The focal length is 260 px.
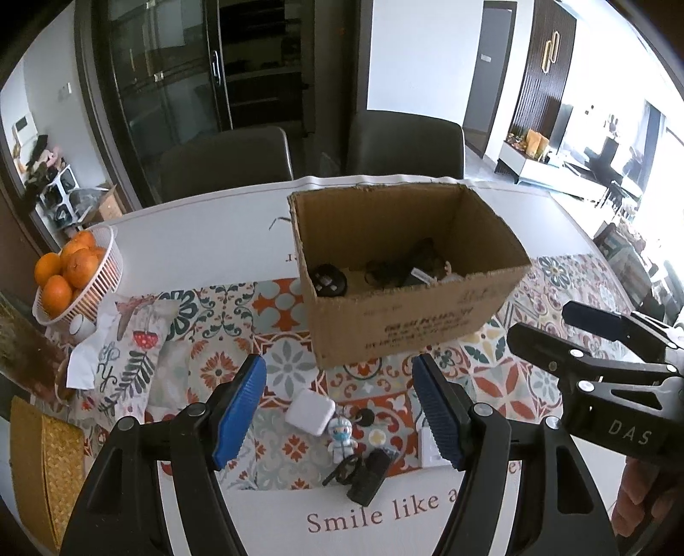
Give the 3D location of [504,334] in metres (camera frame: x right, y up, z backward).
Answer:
(0.254, -0.067, -0.343)

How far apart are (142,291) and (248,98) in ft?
10.265

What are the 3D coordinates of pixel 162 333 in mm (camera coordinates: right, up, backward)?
(-249, -61, -307)

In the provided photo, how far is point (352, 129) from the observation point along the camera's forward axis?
679mm

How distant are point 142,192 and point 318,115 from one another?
4.151 ft

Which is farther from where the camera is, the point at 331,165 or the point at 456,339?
the point at 331,165

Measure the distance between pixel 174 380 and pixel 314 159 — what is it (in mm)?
1611

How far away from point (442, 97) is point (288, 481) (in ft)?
5.460

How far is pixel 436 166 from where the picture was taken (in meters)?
0.730

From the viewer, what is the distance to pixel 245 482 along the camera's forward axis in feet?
0.736

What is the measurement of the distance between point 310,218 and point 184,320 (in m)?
0.244

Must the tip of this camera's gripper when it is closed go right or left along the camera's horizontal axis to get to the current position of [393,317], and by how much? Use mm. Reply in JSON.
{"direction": "right", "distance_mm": 49}

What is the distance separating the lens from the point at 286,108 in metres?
2.576

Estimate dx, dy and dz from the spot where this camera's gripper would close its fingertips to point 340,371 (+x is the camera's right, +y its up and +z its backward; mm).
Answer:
(3, -65, -182)

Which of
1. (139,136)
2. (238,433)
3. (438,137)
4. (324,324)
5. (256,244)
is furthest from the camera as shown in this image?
(139,136)

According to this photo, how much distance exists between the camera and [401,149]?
2.309 feet

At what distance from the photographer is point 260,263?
417 millimetres

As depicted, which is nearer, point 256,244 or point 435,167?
point 256,244

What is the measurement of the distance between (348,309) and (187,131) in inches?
62.13

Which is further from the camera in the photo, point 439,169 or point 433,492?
point 439,169

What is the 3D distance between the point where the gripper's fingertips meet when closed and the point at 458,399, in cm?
6.7

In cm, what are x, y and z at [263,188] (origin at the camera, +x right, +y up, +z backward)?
(-17.4, 23.5, -55.7)

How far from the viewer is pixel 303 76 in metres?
1.127

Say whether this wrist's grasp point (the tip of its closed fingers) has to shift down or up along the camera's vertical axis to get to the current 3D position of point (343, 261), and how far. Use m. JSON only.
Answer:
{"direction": "up", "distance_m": 0.076}

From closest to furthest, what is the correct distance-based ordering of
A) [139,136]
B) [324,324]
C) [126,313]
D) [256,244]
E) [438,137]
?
[324,324], [126,313], [256,244], [438,137], [139,136]

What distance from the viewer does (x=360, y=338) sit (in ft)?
0.824

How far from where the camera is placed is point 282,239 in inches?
17.80
